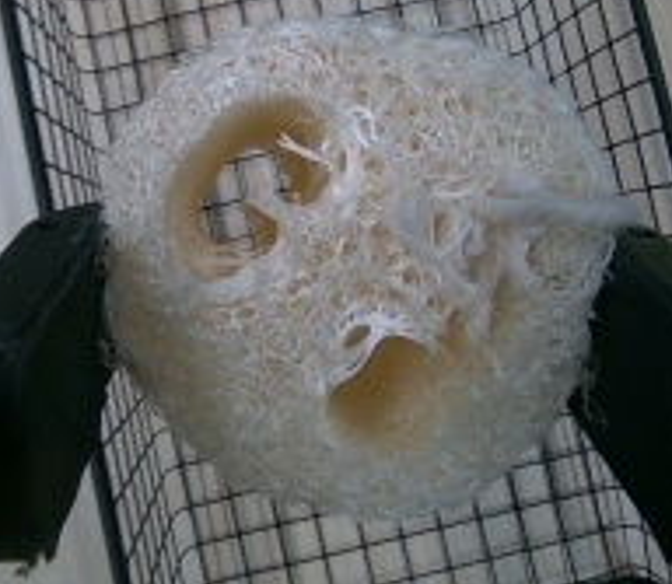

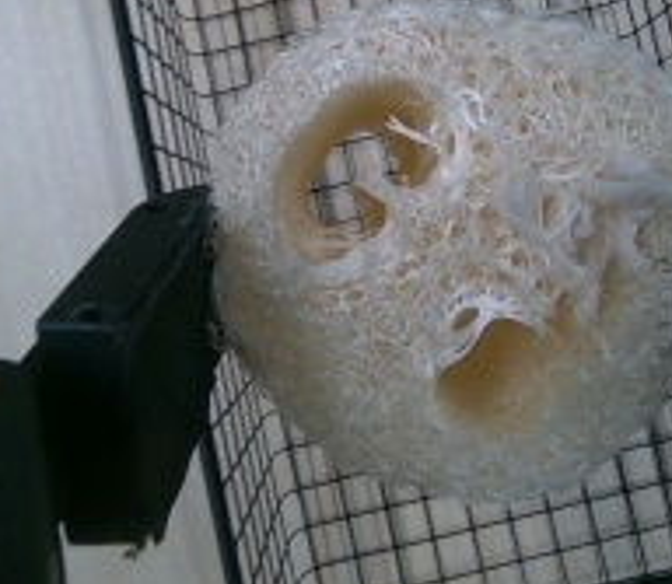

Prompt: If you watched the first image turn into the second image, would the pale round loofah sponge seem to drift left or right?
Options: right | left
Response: right

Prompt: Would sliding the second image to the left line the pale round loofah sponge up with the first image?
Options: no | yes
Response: yes

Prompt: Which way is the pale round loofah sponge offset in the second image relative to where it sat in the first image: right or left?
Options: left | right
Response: right

